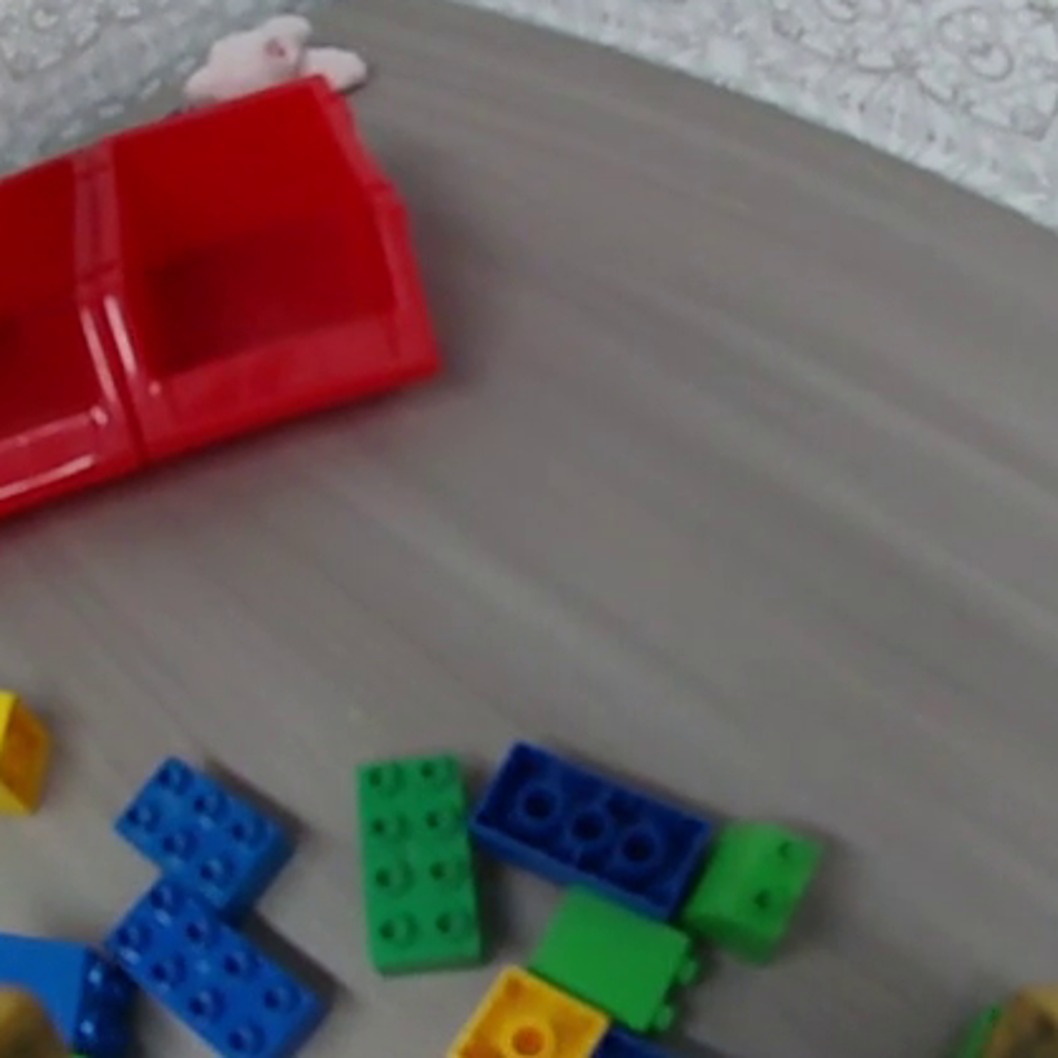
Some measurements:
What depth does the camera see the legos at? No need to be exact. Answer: Around 12 inches.
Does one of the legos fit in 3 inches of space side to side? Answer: Yes.
